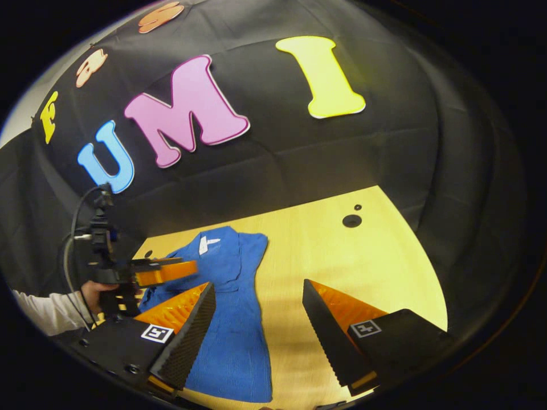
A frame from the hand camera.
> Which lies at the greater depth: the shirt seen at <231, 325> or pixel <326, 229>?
pixel <326, 229>
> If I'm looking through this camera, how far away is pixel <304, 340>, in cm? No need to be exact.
roughly 25 centimeters
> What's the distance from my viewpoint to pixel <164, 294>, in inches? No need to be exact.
roughly 17 inches
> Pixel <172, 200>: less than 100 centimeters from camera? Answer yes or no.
yes
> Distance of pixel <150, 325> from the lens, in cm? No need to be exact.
roughly 6 centimeters
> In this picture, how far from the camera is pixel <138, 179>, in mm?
roughly 553 millimeters
